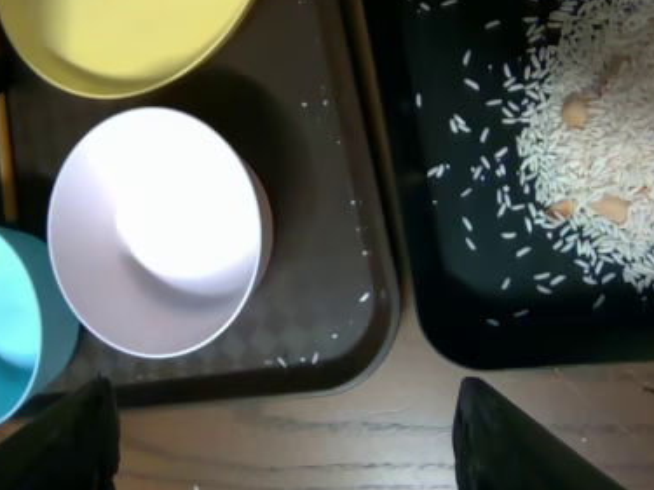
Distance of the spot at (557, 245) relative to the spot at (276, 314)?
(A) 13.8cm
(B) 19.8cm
(A) 13.8cm
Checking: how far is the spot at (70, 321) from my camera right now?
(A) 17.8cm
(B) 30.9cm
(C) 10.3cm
(B) 30.9cm
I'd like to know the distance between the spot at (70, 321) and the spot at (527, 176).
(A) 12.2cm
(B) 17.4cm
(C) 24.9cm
(C) 24.9cm
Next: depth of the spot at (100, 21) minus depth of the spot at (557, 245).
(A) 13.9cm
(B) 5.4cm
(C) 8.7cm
(B) 5.4cm
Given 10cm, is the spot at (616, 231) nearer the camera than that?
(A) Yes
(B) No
(B) No
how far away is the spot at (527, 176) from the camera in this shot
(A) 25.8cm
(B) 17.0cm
(A) 25.8cm
